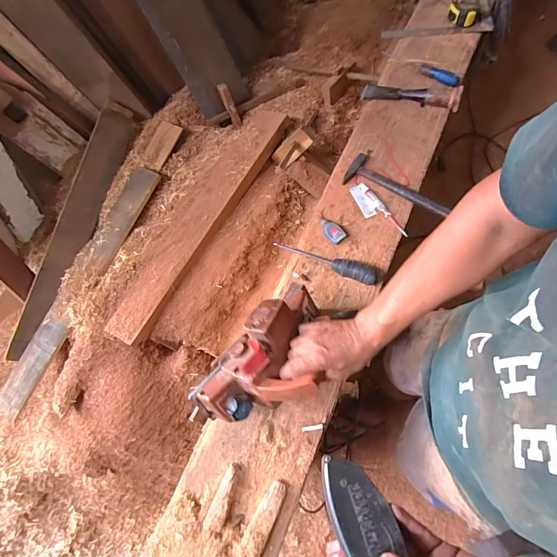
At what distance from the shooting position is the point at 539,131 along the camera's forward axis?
1.066 ft

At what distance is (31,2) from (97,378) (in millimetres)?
923

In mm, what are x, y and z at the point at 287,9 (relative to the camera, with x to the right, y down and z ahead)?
(37, -1124, 1459)

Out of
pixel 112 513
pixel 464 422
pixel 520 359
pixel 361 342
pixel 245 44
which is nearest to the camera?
pixel 520 359

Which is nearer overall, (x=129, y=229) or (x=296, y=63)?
(x=129, y=229)

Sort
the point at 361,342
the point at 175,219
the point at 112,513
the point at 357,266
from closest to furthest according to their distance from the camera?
the point at 361,342 → the point at 357,266 → the point at 175,219 → the point at 112,513

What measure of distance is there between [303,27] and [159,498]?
5.700 feet

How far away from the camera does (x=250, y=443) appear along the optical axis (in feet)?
2.095

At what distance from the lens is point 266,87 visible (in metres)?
1.121

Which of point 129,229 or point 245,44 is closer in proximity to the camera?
point 129,229

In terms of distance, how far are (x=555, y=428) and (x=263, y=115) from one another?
1.021m

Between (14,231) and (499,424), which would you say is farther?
(14,231)

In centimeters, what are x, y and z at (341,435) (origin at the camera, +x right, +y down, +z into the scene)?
(22.1, 55.3, 122.7)

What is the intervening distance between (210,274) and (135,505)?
78.8 centimetres

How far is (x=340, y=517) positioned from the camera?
35.1cm

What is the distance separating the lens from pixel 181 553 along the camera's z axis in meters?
0.567

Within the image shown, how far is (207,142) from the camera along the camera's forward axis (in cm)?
109.8

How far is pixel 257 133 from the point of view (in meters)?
1.013

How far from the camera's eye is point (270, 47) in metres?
1.475

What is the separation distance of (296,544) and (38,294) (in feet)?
3.577

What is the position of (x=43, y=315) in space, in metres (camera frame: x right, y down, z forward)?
(-0.676, 0.108, 1.003)

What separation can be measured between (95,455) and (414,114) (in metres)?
1.241

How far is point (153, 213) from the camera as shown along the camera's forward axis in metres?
1.023
